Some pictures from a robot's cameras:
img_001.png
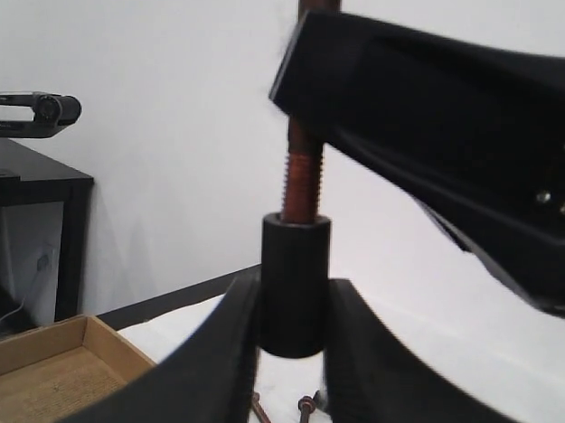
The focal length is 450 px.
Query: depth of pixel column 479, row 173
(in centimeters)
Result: 10 centimetres
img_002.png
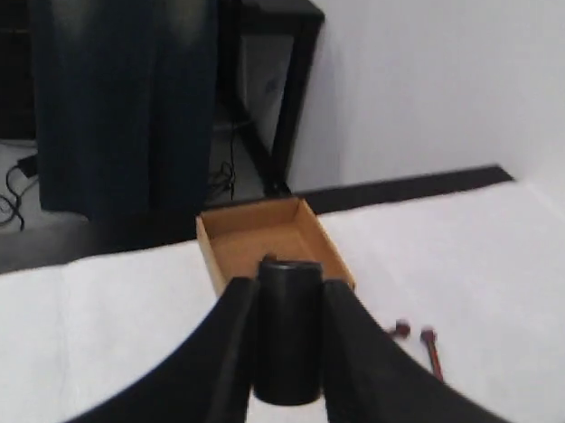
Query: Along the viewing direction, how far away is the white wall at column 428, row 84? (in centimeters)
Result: 102 centimetres
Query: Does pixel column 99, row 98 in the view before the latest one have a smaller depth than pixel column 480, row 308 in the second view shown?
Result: No
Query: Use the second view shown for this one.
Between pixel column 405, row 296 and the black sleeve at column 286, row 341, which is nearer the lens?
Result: The black sleeve at column 286, row 341
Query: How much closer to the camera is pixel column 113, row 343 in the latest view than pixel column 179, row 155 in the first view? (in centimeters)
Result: 68 centimetres
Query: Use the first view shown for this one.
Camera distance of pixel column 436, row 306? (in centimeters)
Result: 80 centimetres
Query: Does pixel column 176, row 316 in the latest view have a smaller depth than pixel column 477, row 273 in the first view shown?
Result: Yes
